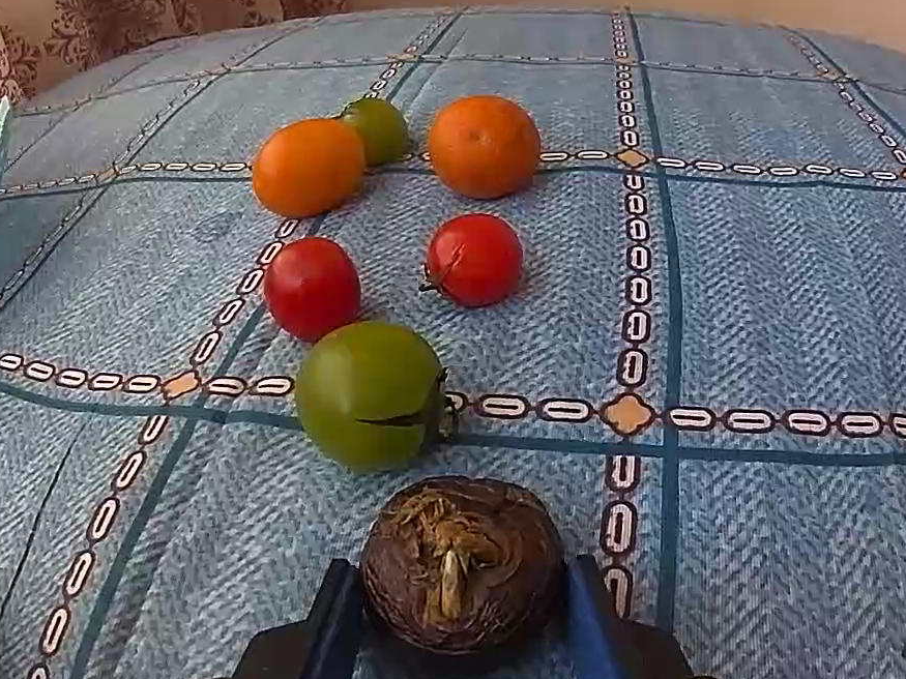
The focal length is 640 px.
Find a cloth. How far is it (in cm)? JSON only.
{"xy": [879, 414], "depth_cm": 14.3}
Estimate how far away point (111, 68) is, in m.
0.43
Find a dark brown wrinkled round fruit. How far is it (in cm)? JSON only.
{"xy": [459, 563], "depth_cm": 10.6}
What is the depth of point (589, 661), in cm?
9.5
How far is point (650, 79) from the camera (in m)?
0.29
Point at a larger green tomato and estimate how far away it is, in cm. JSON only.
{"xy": [367, 390], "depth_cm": 13.4}
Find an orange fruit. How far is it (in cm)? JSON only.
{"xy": [481, 138], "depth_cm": 20.5}
